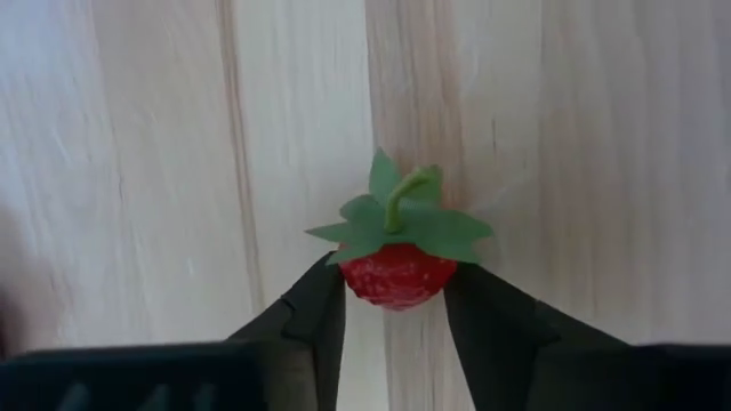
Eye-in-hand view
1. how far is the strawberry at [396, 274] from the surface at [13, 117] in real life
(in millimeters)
Estimated: 158 millimetres.
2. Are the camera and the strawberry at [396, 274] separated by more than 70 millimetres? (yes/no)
Yes.
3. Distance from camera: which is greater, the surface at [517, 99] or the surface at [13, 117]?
The surface at [13, 117] is farther.
